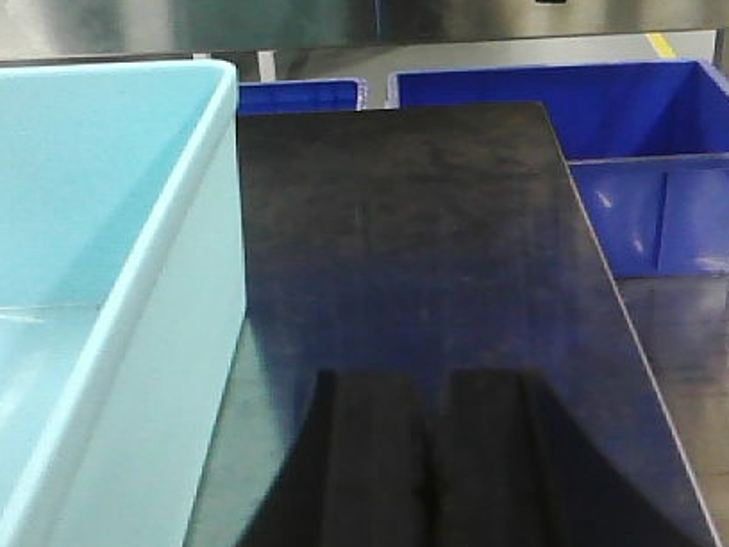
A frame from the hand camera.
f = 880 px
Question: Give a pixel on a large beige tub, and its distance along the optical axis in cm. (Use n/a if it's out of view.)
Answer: n/a

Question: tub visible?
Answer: yes

